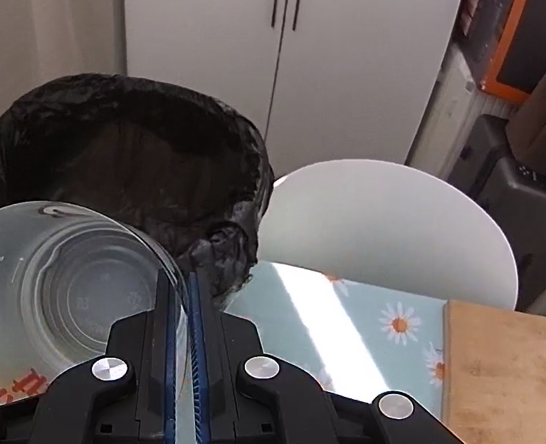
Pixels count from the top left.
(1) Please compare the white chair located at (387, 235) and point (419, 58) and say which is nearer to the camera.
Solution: the white chair located at (387, 235)
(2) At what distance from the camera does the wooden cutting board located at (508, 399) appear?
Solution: 41.3 cm
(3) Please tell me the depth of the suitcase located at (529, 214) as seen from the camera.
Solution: 90.5 cm
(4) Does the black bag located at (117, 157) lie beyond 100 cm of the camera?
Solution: no
